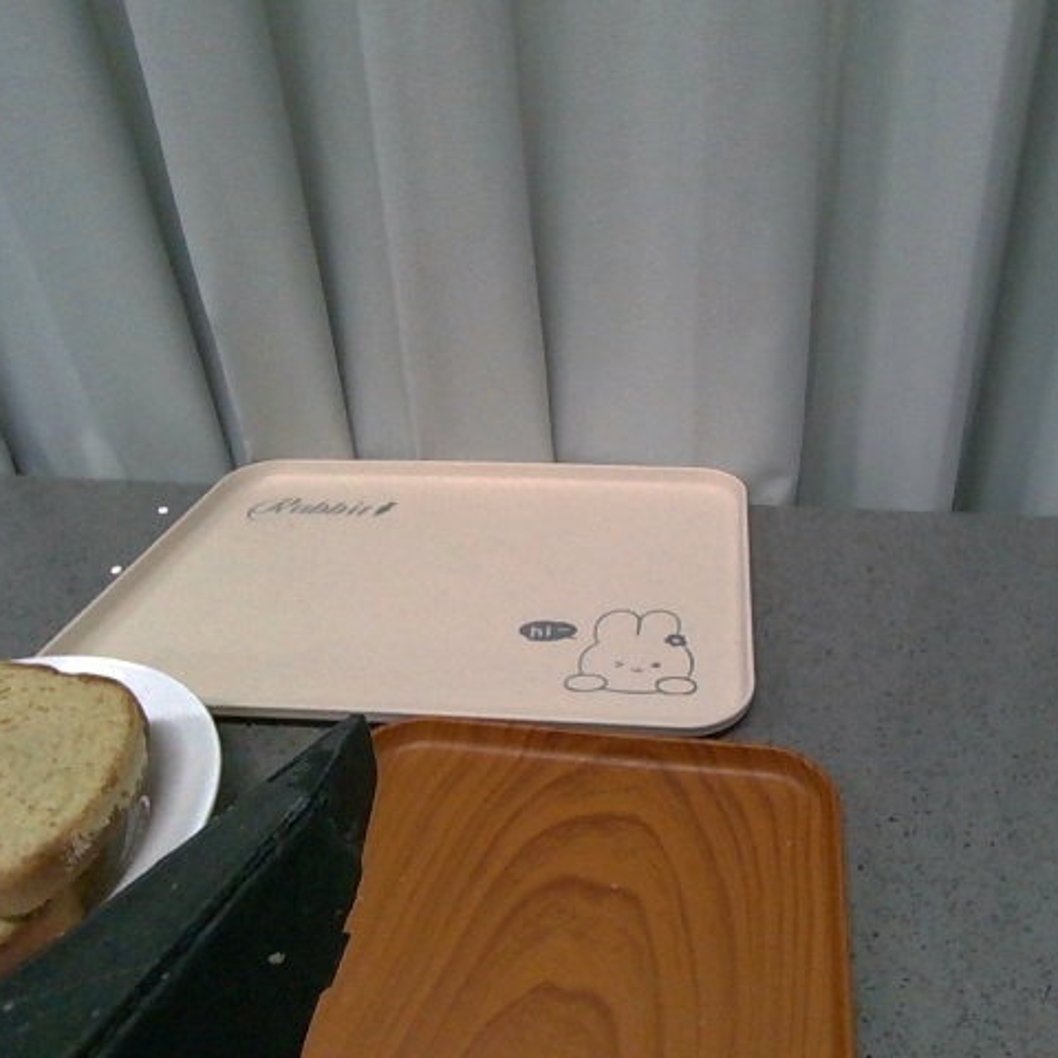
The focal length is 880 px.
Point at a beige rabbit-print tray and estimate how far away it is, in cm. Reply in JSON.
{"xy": [549, 594], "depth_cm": 52.5}
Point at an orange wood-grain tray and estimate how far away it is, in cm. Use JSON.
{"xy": [585, 893], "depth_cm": 34.5}
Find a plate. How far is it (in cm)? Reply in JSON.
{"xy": [184, 748], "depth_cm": 37.5}
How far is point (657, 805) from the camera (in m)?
0.383
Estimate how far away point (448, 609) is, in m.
0.514
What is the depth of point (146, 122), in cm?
52.8
